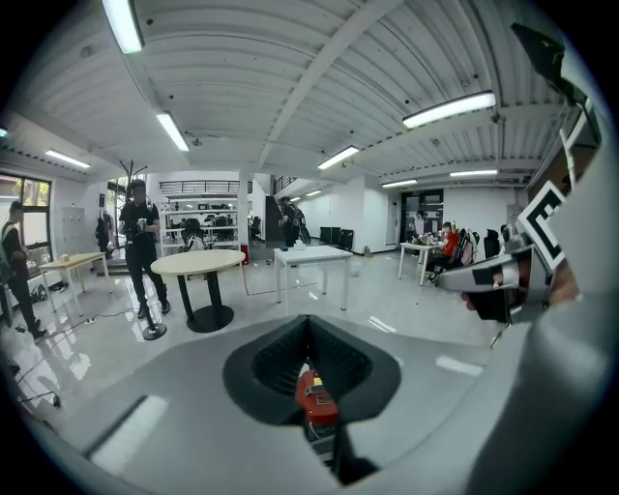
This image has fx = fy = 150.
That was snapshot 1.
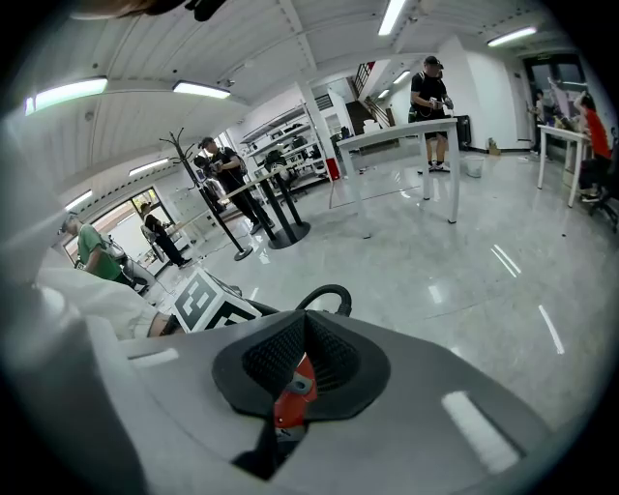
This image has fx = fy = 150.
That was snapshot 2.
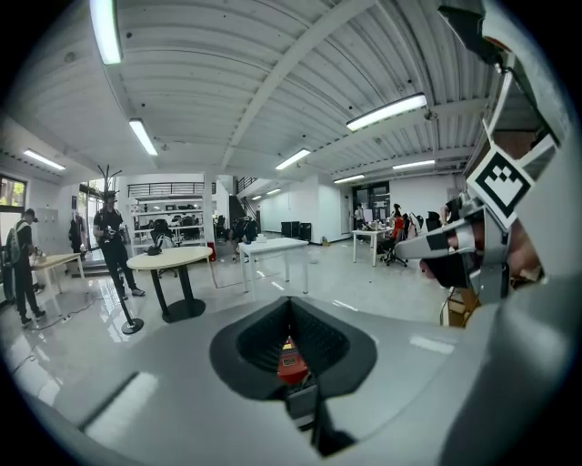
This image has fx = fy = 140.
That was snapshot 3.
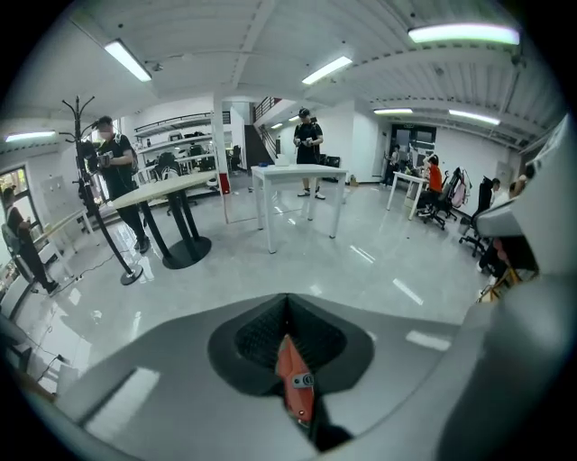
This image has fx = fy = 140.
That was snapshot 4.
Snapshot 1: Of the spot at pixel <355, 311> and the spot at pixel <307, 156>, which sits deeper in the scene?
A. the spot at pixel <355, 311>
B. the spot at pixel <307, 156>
B.
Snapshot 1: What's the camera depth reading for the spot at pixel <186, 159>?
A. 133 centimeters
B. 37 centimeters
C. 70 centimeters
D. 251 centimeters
D.
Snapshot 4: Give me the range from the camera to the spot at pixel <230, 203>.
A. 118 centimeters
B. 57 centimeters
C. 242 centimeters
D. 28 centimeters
C.
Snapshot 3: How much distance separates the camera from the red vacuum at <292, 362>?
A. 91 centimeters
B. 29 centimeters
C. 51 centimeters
C.
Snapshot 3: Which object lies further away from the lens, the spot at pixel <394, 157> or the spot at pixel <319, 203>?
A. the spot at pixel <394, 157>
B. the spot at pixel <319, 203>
B.
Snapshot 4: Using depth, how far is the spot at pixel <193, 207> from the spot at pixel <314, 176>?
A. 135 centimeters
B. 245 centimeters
B.
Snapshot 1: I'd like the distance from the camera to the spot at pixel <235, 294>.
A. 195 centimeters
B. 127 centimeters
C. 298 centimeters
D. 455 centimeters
A.
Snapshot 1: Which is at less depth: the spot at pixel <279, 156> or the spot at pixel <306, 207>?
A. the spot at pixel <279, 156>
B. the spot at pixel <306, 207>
A.
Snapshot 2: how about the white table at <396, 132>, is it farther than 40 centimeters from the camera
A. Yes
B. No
A.
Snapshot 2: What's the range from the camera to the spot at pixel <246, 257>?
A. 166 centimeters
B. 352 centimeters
A.
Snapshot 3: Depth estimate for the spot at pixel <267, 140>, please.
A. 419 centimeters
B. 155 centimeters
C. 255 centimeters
C.
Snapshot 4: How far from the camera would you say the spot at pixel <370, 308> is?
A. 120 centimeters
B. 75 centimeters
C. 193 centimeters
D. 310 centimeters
B.
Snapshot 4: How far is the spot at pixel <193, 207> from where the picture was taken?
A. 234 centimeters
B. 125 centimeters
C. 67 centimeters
A.
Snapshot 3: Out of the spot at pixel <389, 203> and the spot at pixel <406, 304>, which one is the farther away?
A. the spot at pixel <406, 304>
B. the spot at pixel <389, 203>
B.
